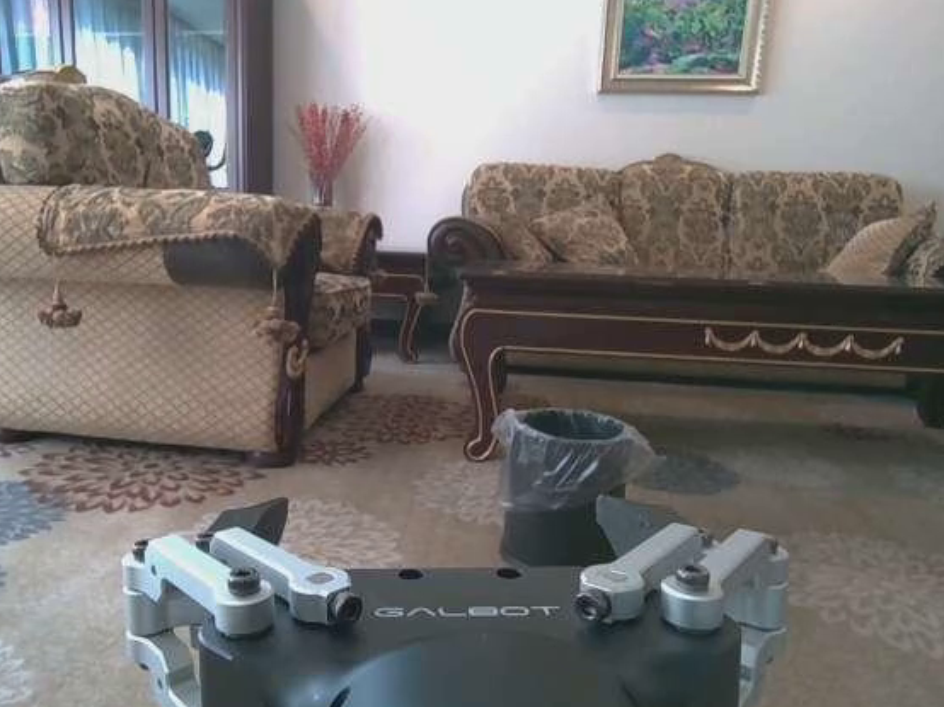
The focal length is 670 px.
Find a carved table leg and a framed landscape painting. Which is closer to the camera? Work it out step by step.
Carved table leg: at (927, 397), depth ~ 229.2 cm
Framed landscape painting: at (685, 19), depth ~ 341.1 cm
Comparison: 229.2 < 341.1
Closer: carved table leg
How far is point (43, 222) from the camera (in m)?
1.490
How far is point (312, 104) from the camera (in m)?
3.545
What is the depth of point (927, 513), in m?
1.540
